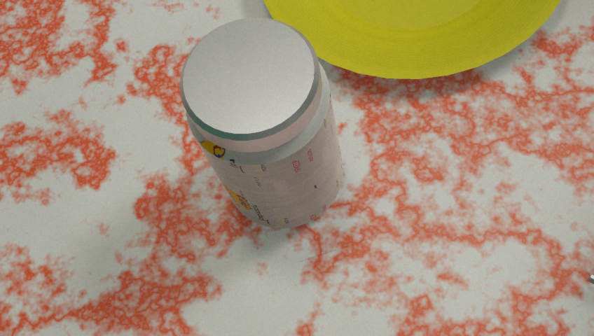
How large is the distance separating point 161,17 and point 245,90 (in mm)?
178

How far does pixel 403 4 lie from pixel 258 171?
0.558 feet

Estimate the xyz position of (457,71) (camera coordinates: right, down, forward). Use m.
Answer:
(0.085, -0.051, 0.376)

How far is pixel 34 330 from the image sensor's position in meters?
0.37

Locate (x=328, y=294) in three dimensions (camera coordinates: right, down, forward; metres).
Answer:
(0.016, 0.063, 0.353)

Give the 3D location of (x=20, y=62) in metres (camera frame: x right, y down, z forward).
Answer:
(-0.171, -0.065, 0.436)

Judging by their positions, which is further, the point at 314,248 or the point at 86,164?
the point at 86,164

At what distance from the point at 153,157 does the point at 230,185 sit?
88 mm

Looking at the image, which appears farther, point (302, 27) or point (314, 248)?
point (302, 27)

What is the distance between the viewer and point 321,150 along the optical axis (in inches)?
12.18

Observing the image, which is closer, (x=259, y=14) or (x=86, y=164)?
(x=86, y=164)

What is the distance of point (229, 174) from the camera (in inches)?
12.14

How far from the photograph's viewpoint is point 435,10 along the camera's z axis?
40.8 cm

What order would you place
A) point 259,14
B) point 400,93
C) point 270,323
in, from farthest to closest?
point 259,14 > point 400,93 > point 270,323

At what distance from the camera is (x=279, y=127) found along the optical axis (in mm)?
274

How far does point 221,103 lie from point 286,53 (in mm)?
34

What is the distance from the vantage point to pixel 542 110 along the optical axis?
14.89 inches

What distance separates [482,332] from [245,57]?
172 millimetres

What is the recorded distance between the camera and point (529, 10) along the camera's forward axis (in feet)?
1.27

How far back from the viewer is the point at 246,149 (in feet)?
0.93

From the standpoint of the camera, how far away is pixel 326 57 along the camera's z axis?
0.39 m

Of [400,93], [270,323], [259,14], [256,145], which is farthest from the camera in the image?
[259,14]

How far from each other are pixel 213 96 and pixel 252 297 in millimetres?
121
